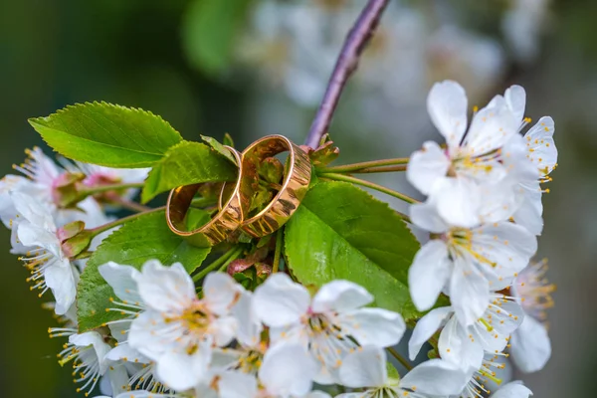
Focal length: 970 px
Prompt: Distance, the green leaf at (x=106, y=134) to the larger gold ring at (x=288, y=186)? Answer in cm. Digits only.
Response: 4.1

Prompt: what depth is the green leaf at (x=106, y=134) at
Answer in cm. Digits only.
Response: 20.5

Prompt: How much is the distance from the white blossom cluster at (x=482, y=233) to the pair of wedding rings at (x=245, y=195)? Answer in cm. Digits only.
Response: 4.8

